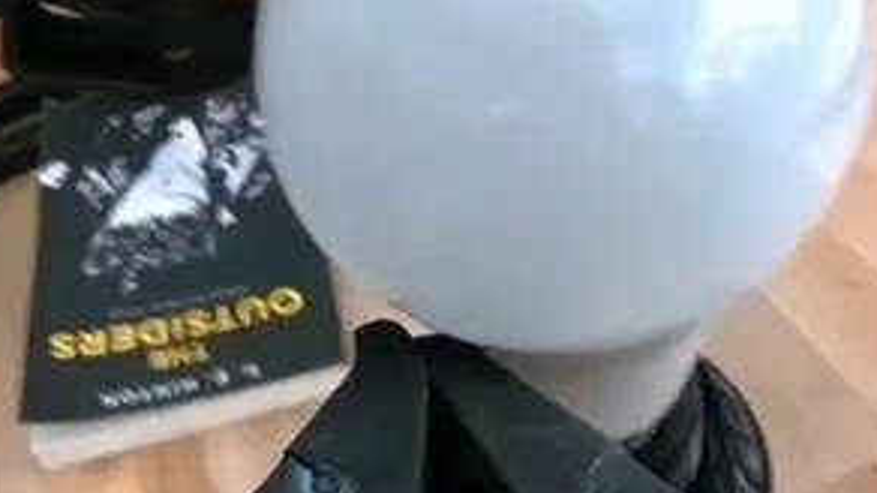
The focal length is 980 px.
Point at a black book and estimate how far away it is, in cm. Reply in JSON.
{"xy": [184, 326], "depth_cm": 43.0}
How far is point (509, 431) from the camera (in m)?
0.079
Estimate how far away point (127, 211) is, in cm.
48.6
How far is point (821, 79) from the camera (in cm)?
8.6
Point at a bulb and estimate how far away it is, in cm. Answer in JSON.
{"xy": [566, 40], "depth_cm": 8.2}
